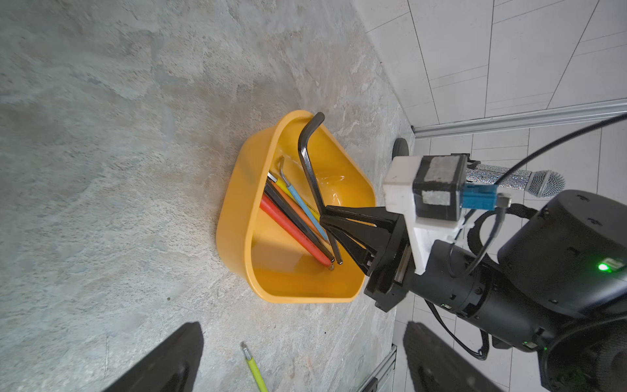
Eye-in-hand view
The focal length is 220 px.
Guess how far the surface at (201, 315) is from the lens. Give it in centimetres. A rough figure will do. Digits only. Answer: 20
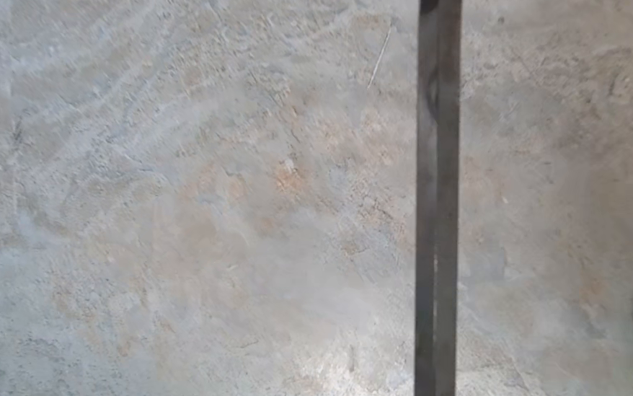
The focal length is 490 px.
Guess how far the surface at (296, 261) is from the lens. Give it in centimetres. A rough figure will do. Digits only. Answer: 20
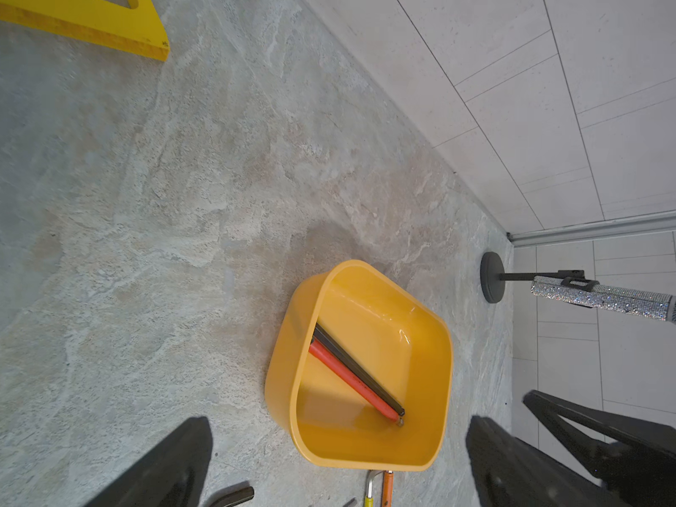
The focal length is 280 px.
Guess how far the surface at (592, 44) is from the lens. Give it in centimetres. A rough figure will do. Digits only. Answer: 35
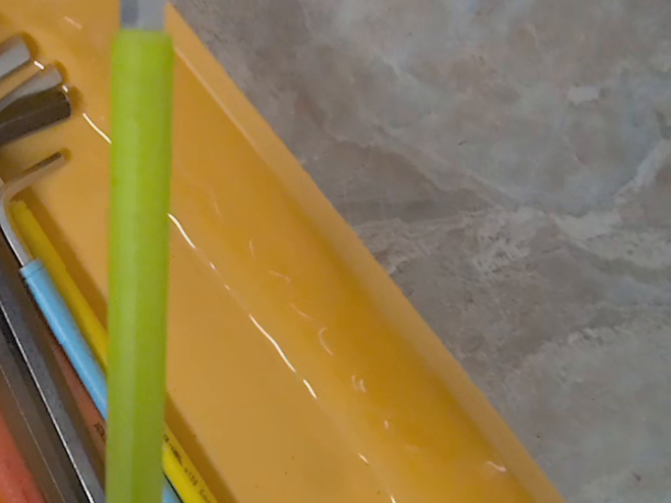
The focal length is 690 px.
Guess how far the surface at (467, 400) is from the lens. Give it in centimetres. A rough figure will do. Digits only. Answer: 17
